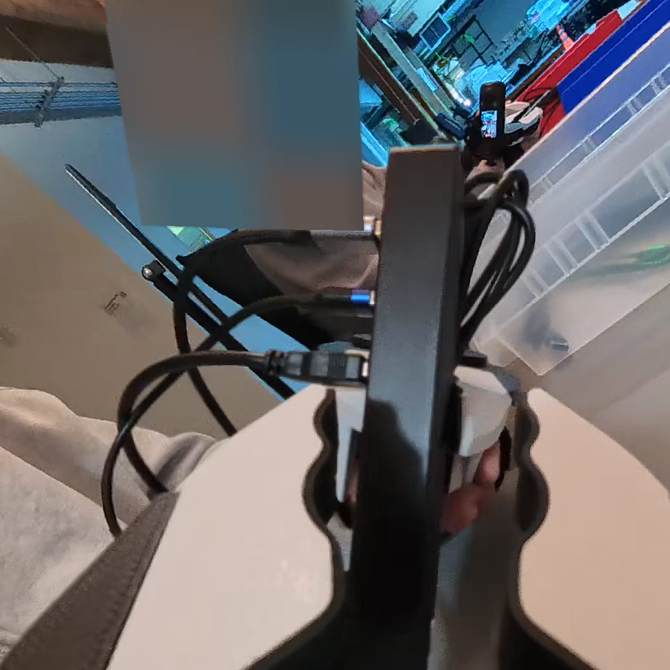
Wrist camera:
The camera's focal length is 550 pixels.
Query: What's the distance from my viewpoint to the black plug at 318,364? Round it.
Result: 0.2 m.
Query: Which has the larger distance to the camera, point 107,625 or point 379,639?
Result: Point 379,639.
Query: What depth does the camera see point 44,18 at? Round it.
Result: 4.5 m.
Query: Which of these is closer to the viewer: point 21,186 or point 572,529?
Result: Point 572,529.
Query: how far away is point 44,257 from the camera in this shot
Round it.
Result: 4.5 m.
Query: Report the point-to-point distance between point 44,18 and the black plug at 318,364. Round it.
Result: 5.2 m.
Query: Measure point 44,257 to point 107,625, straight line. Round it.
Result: 4.9 m.
